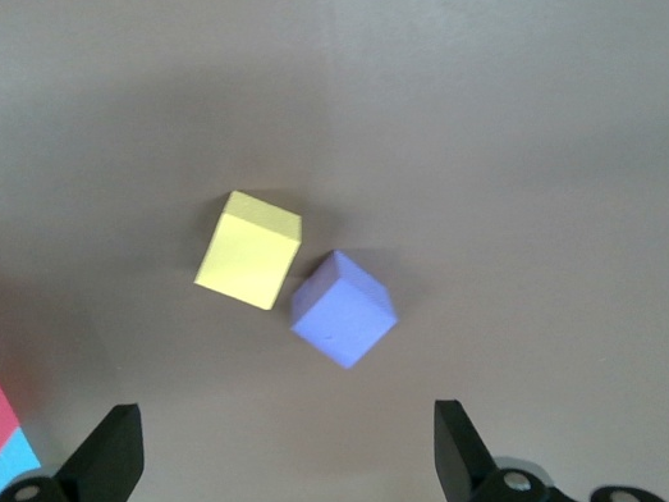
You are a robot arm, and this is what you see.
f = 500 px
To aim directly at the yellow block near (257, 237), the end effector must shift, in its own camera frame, up.
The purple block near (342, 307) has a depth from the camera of 38.6 centimetres.
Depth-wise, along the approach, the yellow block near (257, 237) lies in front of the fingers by 20.3 centimetres.
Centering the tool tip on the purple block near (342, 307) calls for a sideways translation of 2.9 centimetres right.
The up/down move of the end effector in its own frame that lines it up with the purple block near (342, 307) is 2.7 centimetres down.
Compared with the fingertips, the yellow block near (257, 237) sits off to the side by 3.4 centimetres left.
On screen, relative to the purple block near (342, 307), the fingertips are lower.
